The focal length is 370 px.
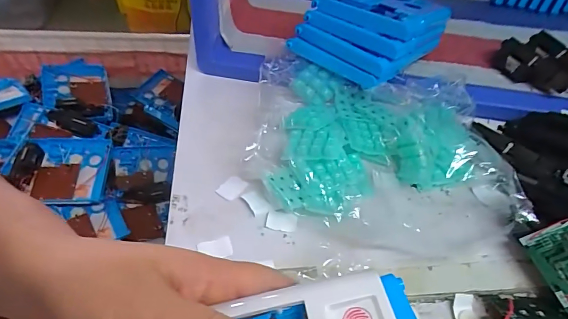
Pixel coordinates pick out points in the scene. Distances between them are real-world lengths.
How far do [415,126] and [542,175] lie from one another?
0.152m

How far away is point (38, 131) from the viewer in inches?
29.12

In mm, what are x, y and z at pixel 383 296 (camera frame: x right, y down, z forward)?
(49, 67, 179)

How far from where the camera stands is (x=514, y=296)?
325mm

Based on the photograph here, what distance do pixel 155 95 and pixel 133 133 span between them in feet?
0.585

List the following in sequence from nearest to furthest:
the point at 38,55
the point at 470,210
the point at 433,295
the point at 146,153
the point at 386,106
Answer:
the point at 433,295 < the point at 470,210 < the point at 386,106 < the point at 146,153 < the point at 38,55

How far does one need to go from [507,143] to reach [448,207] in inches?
4.20

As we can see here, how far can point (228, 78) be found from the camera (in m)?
0.494

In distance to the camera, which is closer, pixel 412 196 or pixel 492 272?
pixel 492 272

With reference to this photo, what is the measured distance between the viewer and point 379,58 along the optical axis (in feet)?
1.386

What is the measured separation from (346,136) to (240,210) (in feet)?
0.469

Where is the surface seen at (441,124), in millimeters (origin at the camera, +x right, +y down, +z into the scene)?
(166, -37, 387)

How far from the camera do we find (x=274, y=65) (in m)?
0.457

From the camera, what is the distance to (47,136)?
721 millimetres

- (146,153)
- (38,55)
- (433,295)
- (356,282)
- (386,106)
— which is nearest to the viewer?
(356,282)

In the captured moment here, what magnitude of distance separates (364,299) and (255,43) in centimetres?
41.6

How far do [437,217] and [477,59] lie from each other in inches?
11.26

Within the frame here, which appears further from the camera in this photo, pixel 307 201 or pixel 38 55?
pixel 38 55

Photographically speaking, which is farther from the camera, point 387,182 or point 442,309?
point 387,182

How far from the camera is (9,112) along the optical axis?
0.802m

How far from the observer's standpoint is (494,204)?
388 millimetres

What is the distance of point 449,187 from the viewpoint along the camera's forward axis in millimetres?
398

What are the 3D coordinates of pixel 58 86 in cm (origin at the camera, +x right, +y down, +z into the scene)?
(-51.5, -16.7, 84.0)
